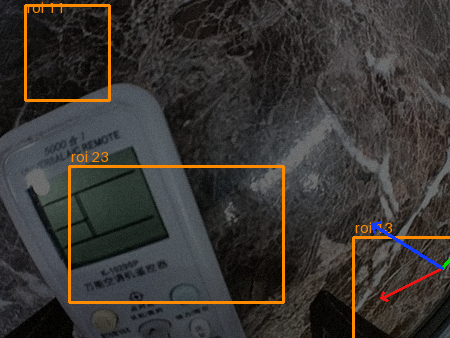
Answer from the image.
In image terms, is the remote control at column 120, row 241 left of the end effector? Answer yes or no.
Yes.
